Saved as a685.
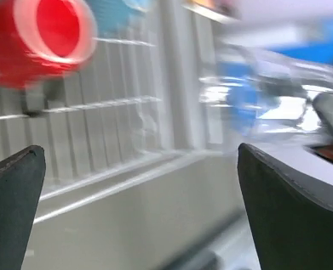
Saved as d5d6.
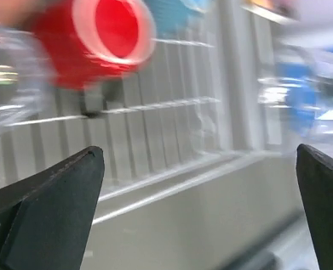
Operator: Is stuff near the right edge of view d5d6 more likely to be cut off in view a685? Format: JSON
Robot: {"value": "no"}
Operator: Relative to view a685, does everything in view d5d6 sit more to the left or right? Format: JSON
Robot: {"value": "right"}
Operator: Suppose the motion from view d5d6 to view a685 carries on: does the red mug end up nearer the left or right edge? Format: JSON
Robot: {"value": "left"}
